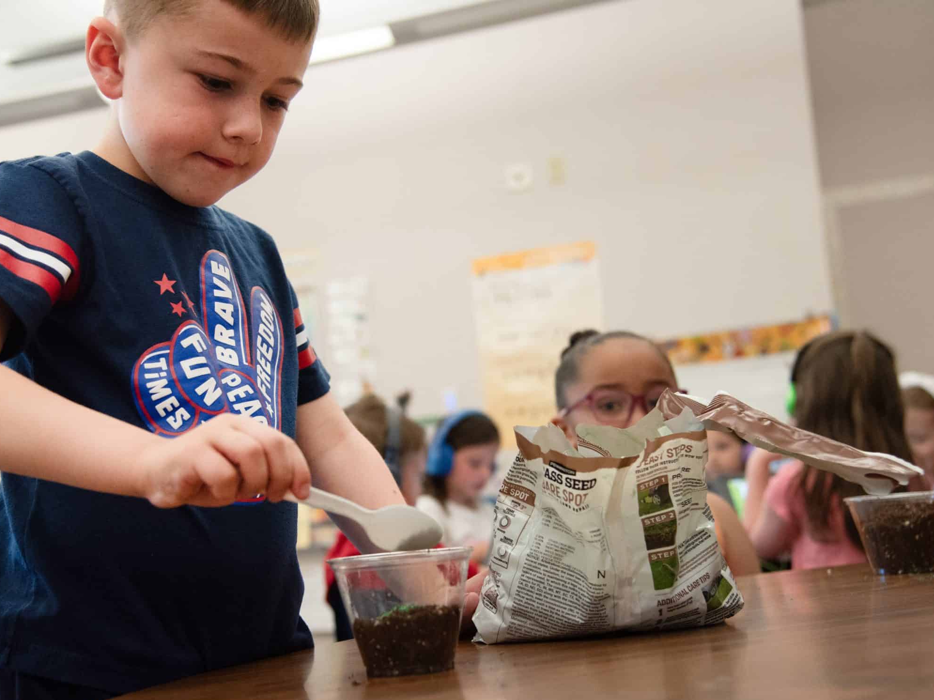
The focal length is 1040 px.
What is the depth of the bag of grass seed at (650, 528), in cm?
77.5
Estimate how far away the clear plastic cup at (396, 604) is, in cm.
67.0
